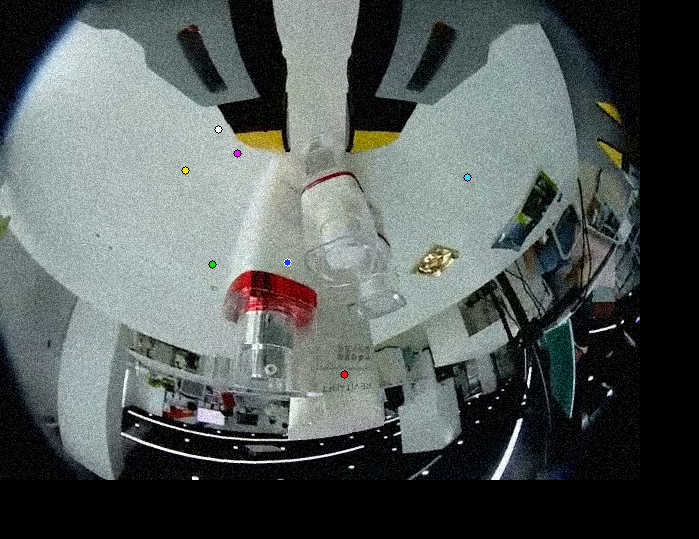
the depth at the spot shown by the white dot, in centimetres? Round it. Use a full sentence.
The z-distance from the camera to the spot shown by the white dot is 14 cm.

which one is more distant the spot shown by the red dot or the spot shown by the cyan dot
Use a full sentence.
Depth comparison of the spot shown by the red dot and the spot shown by the cyan dot: the farther is the spot shown by the cyan dot.

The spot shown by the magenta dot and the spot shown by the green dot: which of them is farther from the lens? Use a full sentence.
Between the spot shown by the magenta dot and the spot shown by the green dot, the greater distance from the camera belongs to the spot shown by the green dot.

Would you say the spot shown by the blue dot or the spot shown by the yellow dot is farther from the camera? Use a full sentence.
Between the spot shown by the blue dot and the spot shown by the yellow dot, the one lying at greater depth is the spot shown by the yellow dot.

